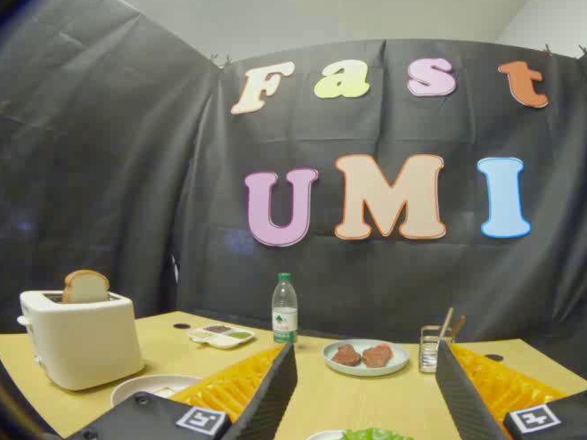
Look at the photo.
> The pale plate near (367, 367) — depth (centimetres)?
58.0 centimetres.
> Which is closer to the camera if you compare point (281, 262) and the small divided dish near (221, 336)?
The small divided dish near (221, 336).
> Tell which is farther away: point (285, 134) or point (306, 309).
Point (285, 134).
